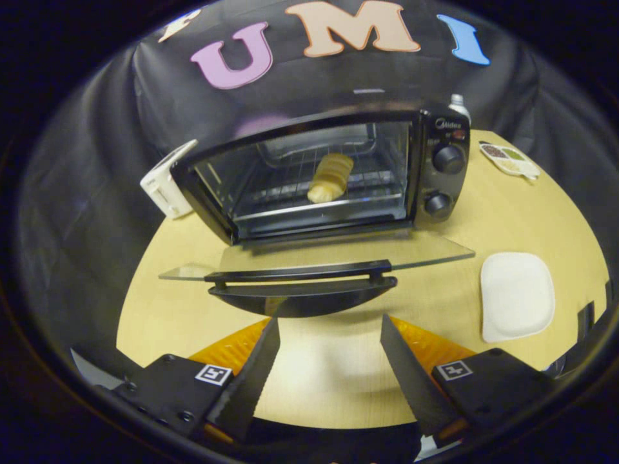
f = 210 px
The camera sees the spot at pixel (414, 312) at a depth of 8.4 inches.
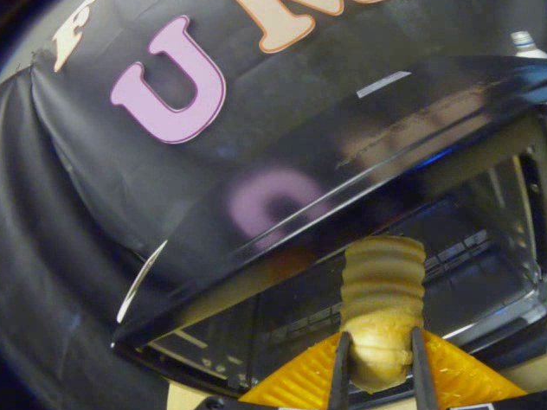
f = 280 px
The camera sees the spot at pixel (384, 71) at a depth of 19.1 inches.
